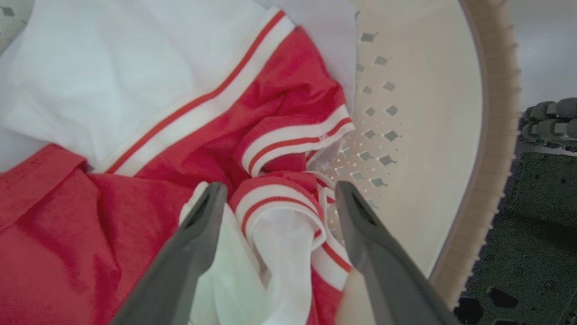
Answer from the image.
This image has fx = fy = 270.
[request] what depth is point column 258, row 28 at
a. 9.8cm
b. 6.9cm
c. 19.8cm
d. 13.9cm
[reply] d
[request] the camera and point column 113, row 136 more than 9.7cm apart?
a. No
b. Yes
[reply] b
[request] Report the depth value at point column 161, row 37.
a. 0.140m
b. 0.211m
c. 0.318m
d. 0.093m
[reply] a
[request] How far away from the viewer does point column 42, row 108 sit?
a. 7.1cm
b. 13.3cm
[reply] b
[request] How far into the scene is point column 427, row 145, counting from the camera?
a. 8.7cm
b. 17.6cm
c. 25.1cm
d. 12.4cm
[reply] d
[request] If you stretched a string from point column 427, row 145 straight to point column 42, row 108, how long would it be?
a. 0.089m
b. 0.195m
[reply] b
